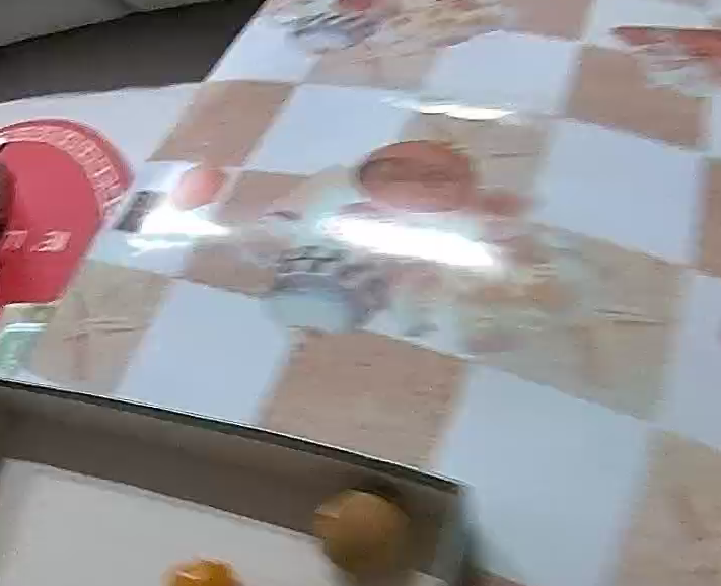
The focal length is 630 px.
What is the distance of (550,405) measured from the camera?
196 mm

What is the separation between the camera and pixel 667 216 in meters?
0.224

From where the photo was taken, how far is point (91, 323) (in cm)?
26.3

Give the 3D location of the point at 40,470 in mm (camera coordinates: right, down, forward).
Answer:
(-133, 69, 226)

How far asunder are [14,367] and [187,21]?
126.9 cm

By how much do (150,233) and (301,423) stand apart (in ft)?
0.421

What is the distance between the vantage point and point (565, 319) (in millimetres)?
210

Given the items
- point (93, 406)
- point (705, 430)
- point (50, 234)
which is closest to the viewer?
point (705, 430)

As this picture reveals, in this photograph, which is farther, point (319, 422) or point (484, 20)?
point (484, 20)

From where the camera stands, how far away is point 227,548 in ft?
0.628

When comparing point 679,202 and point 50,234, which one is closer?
point 679,202

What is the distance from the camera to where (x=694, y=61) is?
0.266m

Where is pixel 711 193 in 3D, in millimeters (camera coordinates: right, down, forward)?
(142, -48, 225)

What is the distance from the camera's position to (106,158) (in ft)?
2.148

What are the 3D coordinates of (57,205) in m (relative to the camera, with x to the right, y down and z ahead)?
(-0.331, -0.112, 0.637)

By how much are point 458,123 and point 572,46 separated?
0.082 meters

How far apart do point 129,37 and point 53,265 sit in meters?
1.172

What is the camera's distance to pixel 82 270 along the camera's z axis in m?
0.284

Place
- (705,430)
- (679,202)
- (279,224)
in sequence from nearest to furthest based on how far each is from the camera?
1. (705,430)
2. (679,202)
3. (279,224)

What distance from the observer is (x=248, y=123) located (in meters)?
0.307

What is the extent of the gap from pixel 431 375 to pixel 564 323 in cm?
5.0

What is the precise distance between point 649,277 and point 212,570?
0.594 ft

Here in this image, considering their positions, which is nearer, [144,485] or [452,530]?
[452,530]
